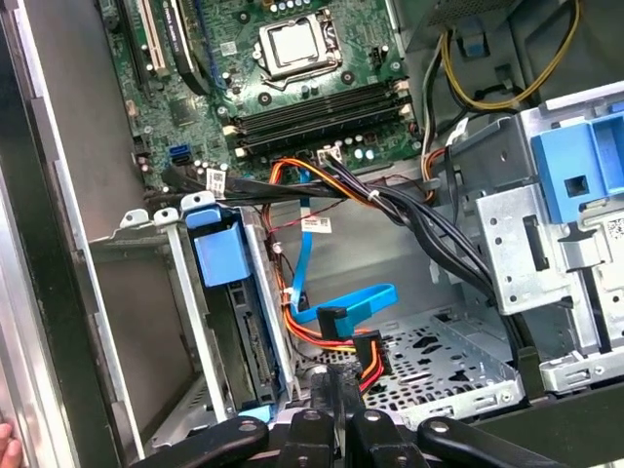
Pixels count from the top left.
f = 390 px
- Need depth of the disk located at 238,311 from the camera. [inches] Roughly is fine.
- I'd estimate 8 inches.
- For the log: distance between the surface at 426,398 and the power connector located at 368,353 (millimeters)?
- Close to 45 millimeters.
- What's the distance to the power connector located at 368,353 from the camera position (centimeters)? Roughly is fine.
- Approximately 20 centimeters.
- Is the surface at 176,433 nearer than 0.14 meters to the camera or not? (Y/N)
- N.
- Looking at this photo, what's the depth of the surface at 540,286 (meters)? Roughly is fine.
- Roughly 0.19 meters from the viewpoint.
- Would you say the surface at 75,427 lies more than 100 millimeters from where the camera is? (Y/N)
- Y.
